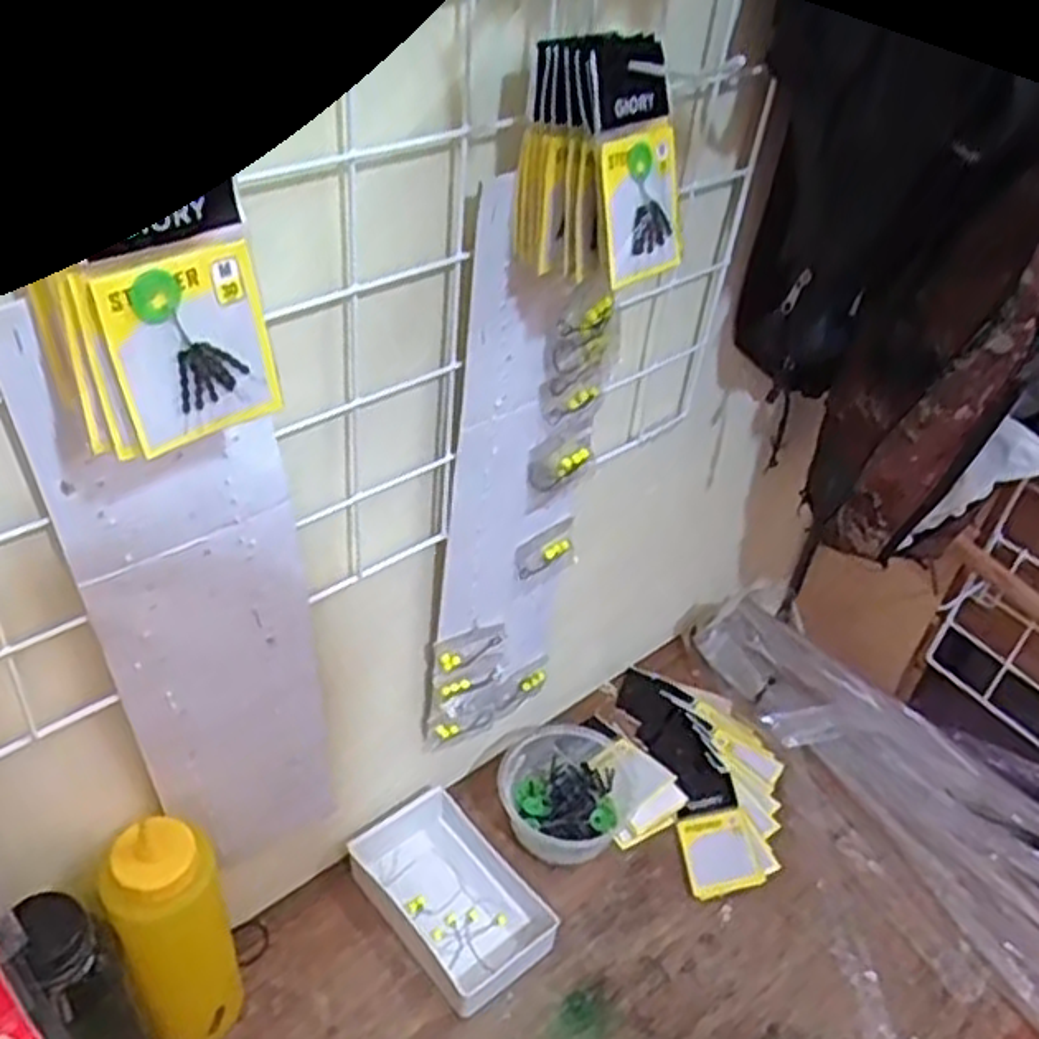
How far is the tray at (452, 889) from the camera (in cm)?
70.9
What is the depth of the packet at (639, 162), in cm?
42.7
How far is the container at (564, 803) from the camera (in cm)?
75.7
